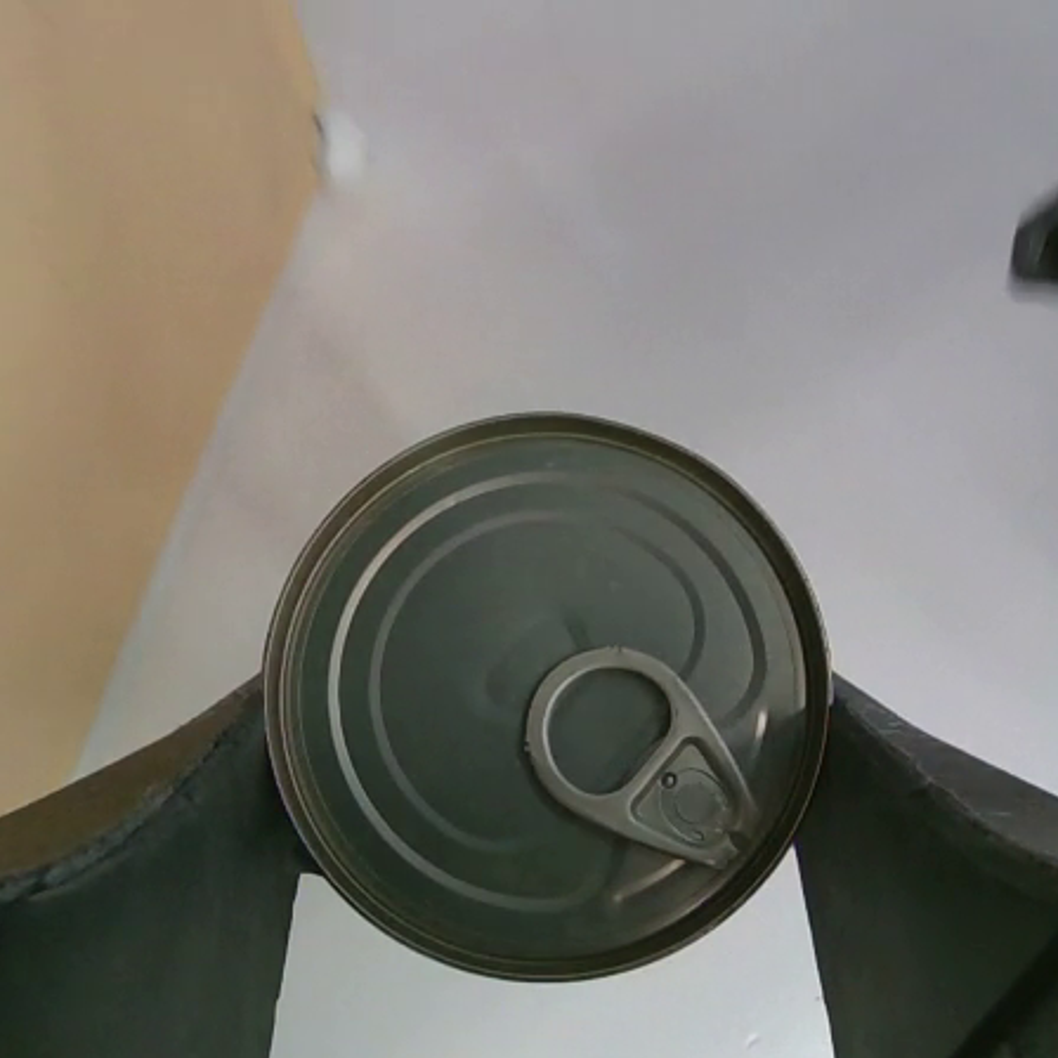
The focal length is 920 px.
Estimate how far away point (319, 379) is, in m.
0.429
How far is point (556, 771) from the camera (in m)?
0.116
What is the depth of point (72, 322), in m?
0.304
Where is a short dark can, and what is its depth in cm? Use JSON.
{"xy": [549, 660], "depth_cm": 12.0}
